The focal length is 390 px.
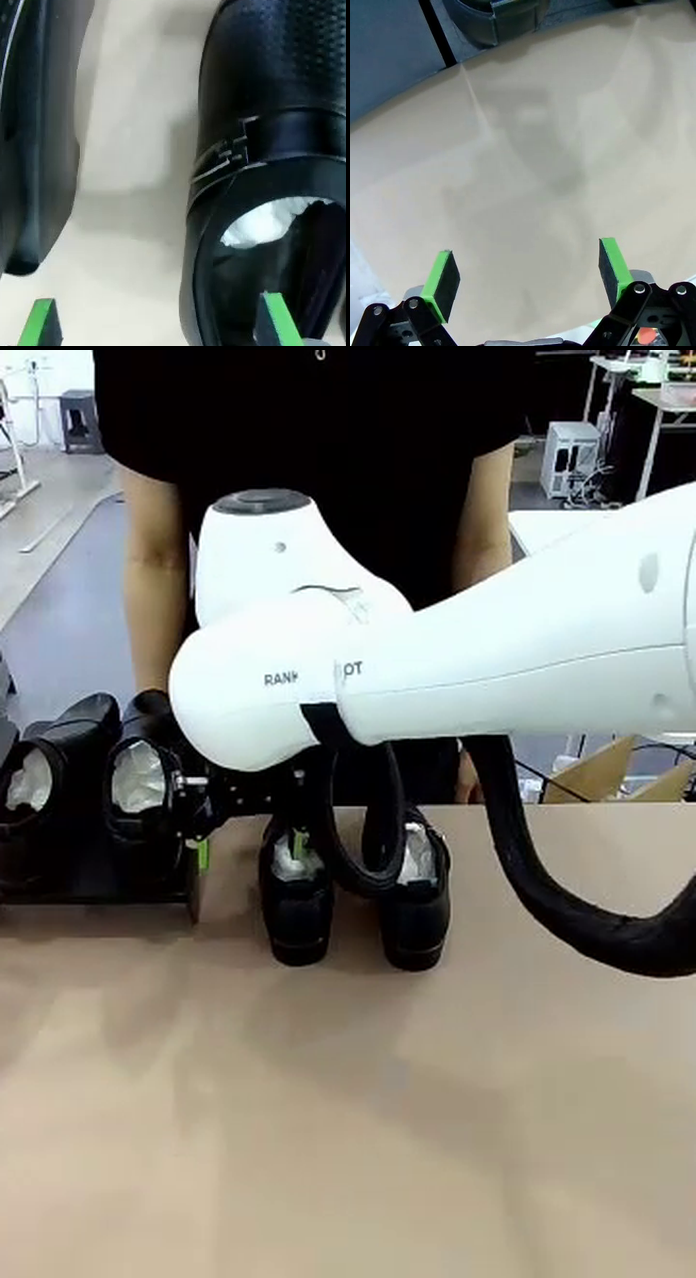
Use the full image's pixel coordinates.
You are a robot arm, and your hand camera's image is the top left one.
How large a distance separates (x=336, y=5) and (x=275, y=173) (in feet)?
0.313

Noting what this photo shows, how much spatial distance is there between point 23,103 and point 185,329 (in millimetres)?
133

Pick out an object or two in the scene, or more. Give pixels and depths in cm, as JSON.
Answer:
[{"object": "shoe", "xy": [280, 146], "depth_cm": 14.5}]

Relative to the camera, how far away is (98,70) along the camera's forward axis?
22.4cm

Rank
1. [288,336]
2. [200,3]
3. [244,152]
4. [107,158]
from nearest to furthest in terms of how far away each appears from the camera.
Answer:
[288,336]
[244,152]
[200,3]
[107,158]

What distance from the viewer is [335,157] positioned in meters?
0.137

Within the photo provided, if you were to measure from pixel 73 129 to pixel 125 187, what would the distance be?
0.161 ft

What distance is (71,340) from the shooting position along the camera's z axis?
268 mm

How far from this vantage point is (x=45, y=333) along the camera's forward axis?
0.117 m

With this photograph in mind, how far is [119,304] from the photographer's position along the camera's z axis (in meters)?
0.259

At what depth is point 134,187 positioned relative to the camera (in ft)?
0.786

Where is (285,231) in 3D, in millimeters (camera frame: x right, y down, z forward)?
(56, 28, 183)

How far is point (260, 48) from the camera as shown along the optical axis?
0.168m

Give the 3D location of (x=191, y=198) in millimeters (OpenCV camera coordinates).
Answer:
(9, 12, 176)

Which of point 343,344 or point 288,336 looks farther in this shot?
point 343,344

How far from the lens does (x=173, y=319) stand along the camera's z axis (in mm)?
260

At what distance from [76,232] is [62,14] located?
0.146 m

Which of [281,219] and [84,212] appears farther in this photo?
[84,212]
